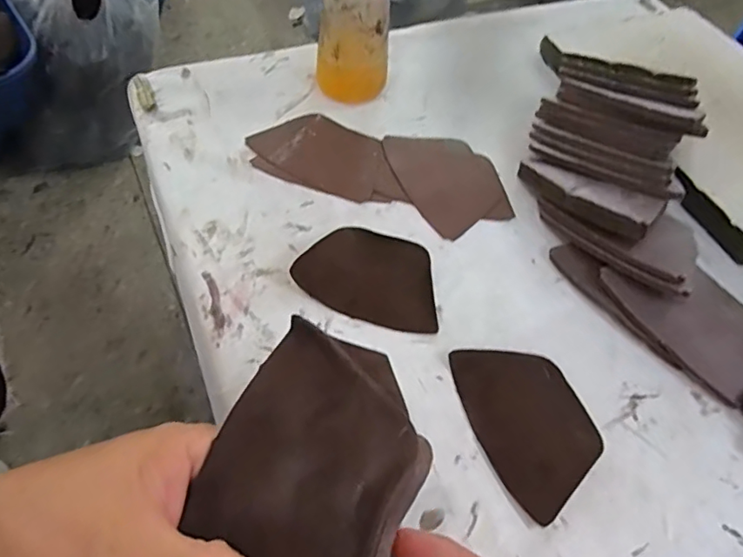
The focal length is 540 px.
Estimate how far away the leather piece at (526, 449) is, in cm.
34.3
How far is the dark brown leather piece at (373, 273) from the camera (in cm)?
38.9
